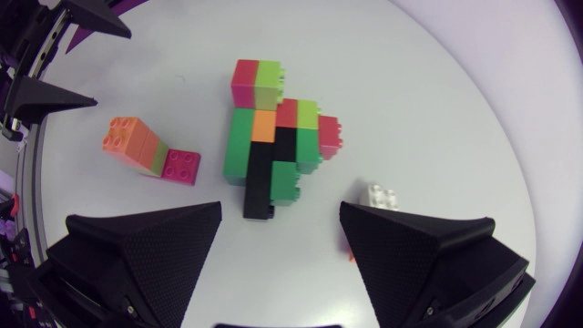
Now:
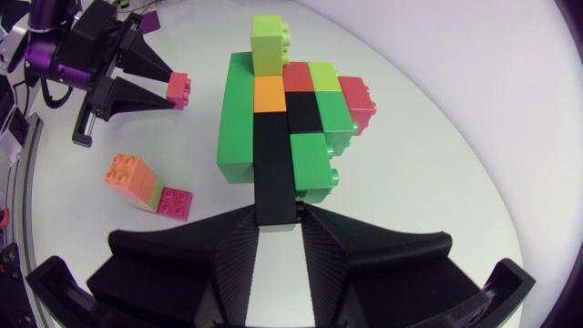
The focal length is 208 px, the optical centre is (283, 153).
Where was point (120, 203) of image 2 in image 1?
[125, 170]
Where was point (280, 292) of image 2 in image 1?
[293, 266]
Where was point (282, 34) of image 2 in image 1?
moved
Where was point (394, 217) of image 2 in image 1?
[421, 186]
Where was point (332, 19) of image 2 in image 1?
out of view
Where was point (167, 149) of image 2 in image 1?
[173, 108]
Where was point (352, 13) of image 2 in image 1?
out of view
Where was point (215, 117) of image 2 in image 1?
[226, 70]
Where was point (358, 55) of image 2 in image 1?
[382, 11]
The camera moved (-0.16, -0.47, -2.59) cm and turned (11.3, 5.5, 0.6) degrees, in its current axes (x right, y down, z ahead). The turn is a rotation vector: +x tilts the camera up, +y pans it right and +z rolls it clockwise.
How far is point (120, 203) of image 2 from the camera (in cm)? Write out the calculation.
Same point in image 1: (125, 170)
Lens distortion: too large to triangulate
Depth by eye ~ 18.2 cm
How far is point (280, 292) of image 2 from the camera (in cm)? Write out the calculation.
Same point in image 1: (293, 266)
Lens distortion: too large to triangulate
Depth by eye ~ 16.8 cm
